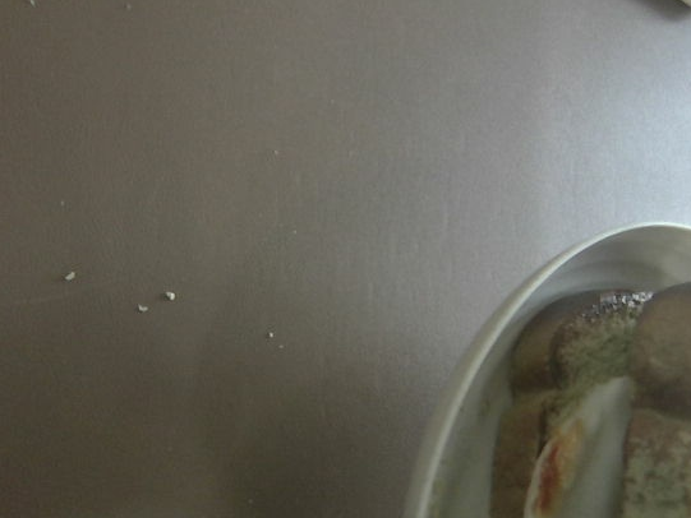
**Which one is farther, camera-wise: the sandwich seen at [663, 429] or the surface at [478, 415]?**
surface at [478, 415]

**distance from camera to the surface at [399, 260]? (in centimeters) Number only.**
22.3

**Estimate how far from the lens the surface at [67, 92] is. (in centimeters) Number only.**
17.2

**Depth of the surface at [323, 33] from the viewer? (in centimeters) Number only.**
21.8

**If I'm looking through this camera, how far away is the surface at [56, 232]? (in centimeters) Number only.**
16.7

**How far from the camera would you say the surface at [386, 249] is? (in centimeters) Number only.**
22.1

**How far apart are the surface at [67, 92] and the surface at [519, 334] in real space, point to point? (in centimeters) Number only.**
14.8

